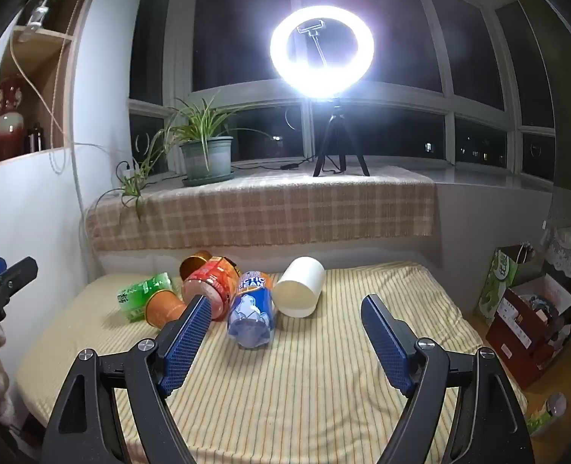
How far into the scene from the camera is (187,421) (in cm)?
18.0

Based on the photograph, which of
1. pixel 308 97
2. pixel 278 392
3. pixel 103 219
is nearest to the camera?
pixel 278 392

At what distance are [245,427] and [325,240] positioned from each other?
0.388m

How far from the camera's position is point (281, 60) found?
1.538ft

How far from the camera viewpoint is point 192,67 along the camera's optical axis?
38.20 inches

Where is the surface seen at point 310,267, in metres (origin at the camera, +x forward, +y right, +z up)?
(0.386, 0.043, -0.059)

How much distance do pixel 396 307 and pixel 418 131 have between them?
1194 millimetres

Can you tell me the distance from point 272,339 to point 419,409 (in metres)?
0.302

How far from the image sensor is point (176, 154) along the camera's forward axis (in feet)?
3.643

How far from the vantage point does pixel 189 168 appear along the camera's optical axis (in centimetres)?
55.1

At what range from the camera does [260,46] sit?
950 millimetres

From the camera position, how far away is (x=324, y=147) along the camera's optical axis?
49.8 centimetres

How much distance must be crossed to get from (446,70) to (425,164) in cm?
66.1

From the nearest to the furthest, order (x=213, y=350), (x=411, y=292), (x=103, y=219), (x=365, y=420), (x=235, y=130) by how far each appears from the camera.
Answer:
(x=365, y=420) < (x=213, y=350) < (x=411, y=292) < (x=103, y=219) < (x=235, y=130)

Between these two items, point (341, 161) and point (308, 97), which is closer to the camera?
point (341, 161)

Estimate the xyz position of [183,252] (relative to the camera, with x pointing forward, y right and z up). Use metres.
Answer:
(0.518, -0.244, -0.049)

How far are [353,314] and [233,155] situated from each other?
1089 mm

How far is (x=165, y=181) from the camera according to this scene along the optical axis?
2.635ft

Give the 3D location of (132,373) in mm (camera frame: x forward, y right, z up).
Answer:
(53, -50, -46)

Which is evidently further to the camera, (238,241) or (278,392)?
(238,241)

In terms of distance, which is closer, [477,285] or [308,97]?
[477,285]

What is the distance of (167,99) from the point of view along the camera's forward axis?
3.241ft

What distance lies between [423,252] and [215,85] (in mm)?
1230
